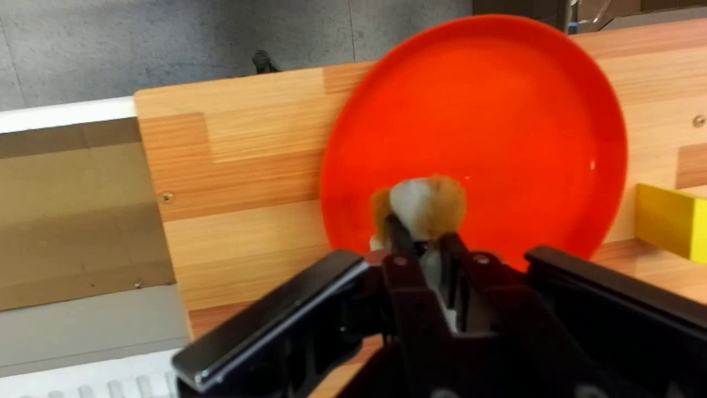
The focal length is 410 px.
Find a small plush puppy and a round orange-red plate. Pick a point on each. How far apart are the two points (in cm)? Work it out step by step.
Small plush puppy: at (426, 200), depth ≈ 16.4 cm
Round orange-red plate: at (482, 106), depth ≈ 24.2 cm
Gap in the image plane ≈ 7.4 cm
Depth gap = 24.2 - 16.4 = 7.8 cm
Total distance = sqrt(gap in the image plane^2 + depth gap^2) = sqrt(7.4^2 + 7.8^2) = 10.8 cm
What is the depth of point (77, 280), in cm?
34.3
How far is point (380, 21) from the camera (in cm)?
75.9
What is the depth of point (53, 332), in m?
0.30
